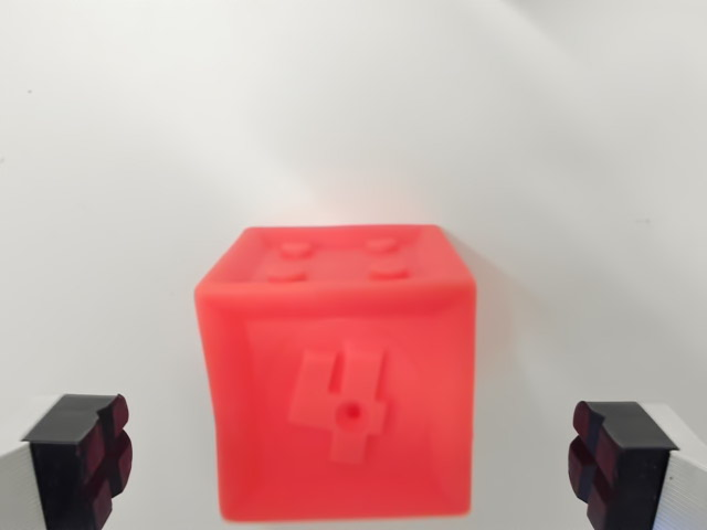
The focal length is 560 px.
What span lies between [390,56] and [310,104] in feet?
0.076

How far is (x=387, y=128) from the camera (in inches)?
5.77

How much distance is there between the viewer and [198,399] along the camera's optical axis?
0.169 metres

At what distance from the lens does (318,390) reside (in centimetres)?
11.5

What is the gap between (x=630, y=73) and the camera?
14.3 cm

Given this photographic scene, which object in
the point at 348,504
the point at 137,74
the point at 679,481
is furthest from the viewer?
the point at 137,74

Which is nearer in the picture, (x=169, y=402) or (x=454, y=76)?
(x=454, y=76)

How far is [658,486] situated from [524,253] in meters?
0.078

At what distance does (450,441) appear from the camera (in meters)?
0.118

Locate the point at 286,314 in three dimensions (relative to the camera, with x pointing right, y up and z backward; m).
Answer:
(-0.015, -0.009, -0.109)

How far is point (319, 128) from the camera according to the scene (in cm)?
14.6

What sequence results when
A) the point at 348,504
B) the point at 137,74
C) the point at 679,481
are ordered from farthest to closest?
the point at 137,74 → the point at 348,504 → the point at 679,481

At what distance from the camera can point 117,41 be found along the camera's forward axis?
0.140 meters

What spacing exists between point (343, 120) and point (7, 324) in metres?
0.112

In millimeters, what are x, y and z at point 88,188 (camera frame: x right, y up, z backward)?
(-73, 21, -151)

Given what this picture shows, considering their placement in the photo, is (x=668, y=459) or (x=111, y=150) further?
(x=111, y=150)

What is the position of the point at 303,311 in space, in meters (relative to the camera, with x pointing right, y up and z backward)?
(-0.012, -0.009, -0.109)

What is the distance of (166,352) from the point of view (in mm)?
165

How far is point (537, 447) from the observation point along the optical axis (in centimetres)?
17.5

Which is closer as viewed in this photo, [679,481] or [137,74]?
[679,481]

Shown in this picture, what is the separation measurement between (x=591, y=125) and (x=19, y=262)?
159mm

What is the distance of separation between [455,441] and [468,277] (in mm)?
36

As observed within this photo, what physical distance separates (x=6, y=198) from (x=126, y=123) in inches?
1.57
